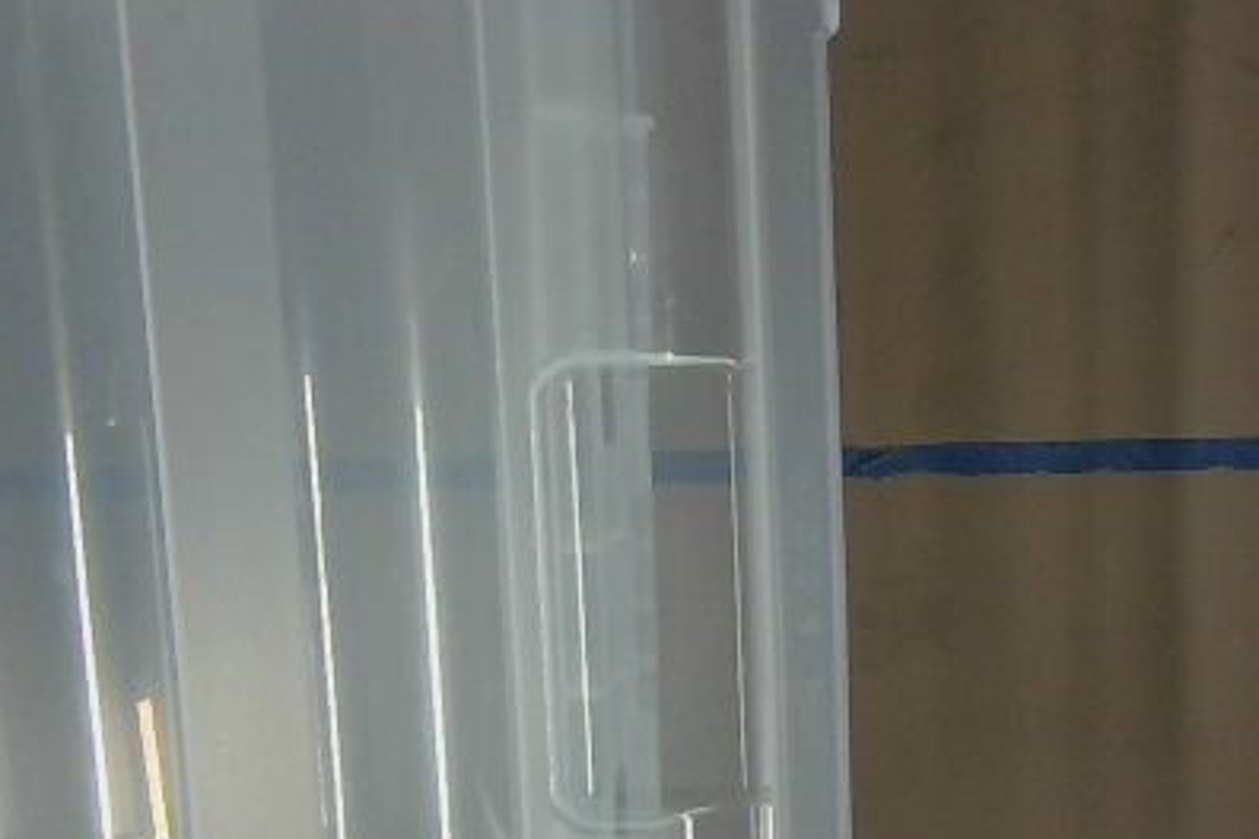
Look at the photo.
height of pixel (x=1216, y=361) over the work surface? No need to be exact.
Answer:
Approximately 0 cm.
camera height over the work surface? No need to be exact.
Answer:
Approximately 44 cm.
